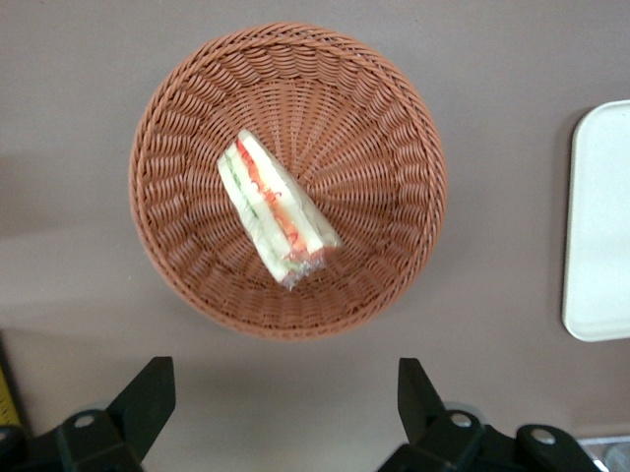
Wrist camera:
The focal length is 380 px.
Prompt: Length of the straight line joining the woven bowl at column 384, row 147 and the tray at column 600, row 217 in cm? Leave out the unit.
Response: 25.3

Prompt: How much is the width of the woven bowl at column 384, row 147 in cm? Leave out the unit.
Response: 28.7

